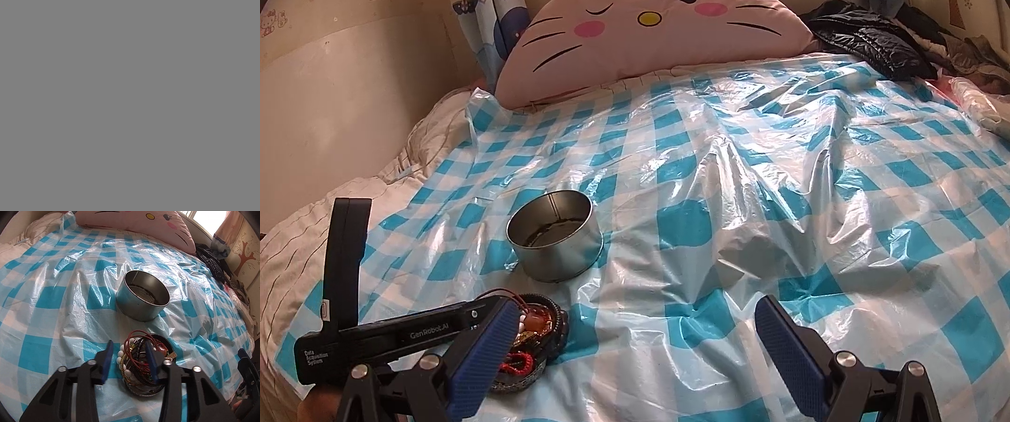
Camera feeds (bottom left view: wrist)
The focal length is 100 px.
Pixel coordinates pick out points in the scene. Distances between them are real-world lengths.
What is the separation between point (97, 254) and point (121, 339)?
0.284 m

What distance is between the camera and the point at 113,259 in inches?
11.00

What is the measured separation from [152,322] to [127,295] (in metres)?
0.078

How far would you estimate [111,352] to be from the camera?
103 millimetres

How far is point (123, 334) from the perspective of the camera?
162 mm

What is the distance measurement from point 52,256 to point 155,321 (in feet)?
1.207

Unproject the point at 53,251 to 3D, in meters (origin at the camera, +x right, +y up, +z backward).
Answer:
(-0.277, 0.239, -0.237)

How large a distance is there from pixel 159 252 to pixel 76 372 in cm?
62.7

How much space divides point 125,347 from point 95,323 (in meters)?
0.061

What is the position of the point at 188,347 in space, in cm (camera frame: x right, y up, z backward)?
(12.1, -6.2, -17.7)

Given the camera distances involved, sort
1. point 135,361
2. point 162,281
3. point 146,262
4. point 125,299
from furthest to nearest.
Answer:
point 146,262
point 162,281
point 125,299
point 135,361

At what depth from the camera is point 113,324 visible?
0.164m

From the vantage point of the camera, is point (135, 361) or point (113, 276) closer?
point (135, 361)

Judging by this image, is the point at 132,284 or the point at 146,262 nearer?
the point at 132,284

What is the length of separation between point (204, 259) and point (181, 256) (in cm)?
35.8

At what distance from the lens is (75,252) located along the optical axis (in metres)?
0.260

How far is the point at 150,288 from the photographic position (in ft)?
0.753

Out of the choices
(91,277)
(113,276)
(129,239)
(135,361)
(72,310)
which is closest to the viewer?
(135,361)

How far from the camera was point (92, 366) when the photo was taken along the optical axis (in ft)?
0.230

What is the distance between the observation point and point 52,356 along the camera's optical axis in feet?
0.330

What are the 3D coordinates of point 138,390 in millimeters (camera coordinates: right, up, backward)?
(11, -95, -105)

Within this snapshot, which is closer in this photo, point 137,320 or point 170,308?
point 137,320

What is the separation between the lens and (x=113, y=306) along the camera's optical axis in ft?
0.602
